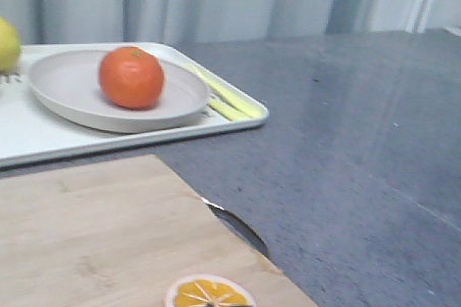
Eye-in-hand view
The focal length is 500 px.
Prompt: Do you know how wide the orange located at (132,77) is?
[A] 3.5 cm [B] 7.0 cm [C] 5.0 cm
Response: B

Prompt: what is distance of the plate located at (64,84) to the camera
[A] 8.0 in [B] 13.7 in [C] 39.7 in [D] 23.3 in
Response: D

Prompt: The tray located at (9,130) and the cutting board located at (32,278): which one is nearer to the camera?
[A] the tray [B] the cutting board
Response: B

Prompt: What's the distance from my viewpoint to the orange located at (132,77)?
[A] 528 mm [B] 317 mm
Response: A

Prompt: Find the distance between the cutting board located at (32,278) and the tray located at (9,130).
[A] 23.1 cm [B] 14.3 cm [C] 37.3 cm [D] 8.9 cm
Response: A

